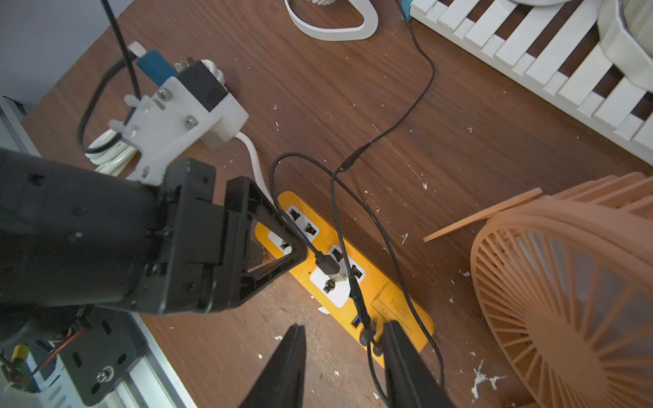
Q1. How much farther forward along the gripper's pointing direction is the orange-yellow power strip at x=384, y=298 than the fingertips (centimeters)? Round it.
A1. 6 cm or so.

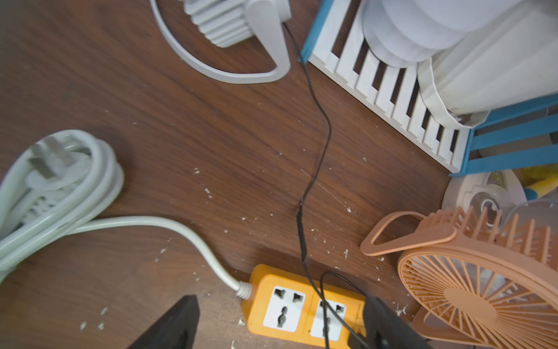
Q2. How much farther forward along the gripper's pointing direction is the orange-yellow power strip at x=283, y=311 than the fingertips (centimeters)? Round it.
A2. 5 cm or so.

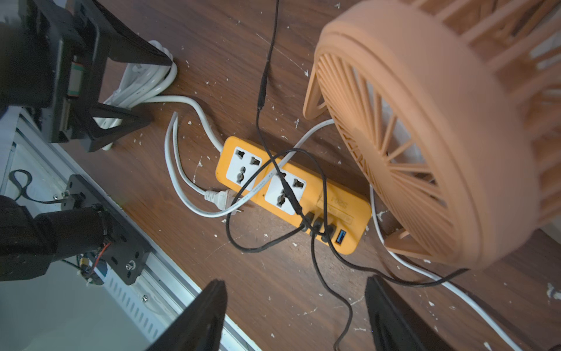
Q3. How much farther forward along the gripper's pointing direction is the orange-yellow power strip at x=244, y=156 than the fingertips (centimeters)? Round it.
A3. 12 cm or so.

